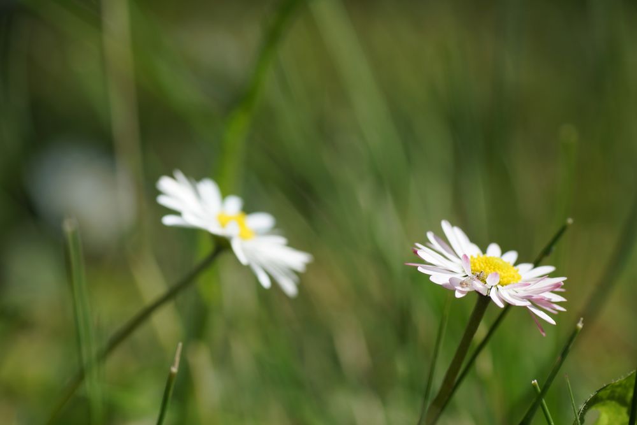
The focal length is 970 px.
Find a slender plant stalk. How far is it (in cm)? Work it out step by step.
Location: (504, 313)
Endpoints: (441, 411), (569, 218)
Apparent size = sqrt((569 - 441)^2 + (411 - 218)^2) = 232 px
True size: about 2.8 cm
Distance = focal length * true size / apparent size = 970 * 2.8 / 232 = 11.7 cm
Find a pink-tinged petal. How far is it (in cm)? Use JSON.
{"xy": [434, 270], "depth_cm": 11.4}
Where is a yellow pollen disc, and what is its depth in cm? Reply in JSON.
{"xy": [495, 267], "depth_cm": 11.7}
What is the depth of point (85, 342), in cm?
13.4
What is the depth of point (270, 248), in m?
0.154
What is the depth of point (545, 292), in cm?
11.0
